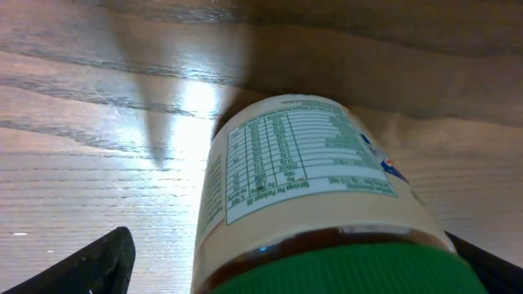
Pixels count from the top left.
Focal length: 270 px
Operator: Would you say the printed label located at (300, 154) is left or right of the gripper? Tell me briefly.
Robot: I'd say right.
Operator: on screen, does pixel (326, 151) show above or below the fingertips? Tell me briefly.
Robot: Pixel (326, 151) appears above the fingertips in the image.
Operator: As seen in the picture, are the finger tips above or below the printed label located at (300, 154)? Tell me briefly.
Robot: The finger tips appear below the printed label located at (300, 154) in the picture.
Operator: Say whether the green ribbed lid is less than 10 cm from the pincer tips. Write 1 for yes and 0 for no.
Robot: 1
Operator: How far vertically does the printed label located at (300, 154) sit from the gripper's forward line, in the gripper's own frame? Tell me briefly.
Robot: 4.2 cm up in the wrist view.
